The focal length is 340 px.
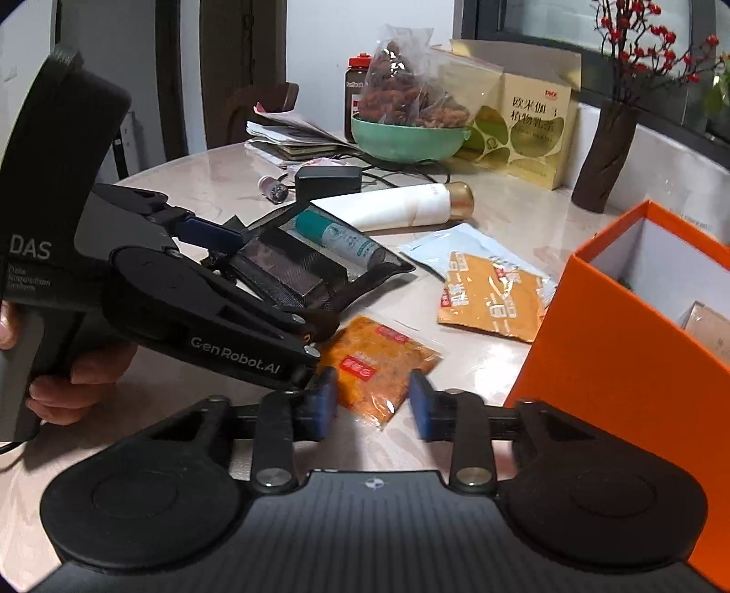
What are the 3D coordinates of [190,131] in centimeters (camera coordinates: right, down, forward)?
(-113.6, -102.5, 173.0)

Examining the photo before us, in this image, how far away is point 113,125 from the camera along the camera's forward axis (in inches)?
3.01

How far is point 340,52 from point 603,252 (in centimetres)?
84.6

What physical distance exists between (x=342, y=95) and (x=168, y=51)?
2071 mm

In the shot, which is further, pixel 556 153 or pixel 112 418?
pixel 556 153

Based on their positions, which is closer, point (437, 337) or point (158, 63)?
point (437, 337)

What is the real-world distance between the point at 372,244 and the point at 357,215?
6.7 cm

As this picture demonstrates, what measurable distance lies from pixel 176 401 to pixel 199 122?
6.455 ft

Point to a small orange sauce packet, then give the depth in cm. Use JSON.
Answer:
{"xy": [376, 362], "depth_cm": 18.3}

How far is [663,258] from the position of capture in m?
0.178

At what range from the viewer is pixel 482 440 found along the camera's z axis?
7.0 centimetres

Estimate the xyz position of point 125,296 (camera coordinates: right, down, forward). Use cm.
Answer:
(-7.6, 0.0, 8.5)

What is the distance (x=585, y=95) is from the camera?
0.407 meters

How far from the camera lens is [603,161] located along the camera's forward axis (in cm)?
35.4

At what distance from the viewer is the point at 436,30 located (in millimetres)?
510

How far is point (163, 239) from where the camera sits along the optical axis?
13.7cm

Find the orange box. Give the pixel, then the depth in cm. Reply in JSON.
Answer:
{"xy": [607, 346], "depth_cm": 9.0}

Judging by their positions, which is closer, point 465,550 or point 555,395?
point 465,550

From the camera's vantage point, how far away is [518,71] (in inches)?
16.22
